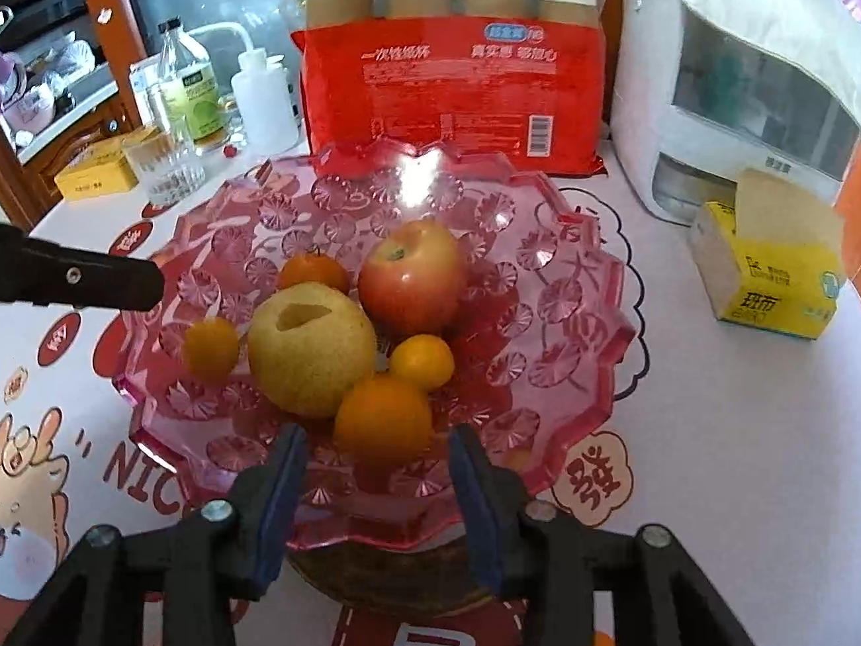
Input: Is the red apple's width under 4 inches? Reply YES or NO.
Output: YES.
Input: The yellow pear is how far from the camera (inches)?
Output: Roughly 7.2 inches.
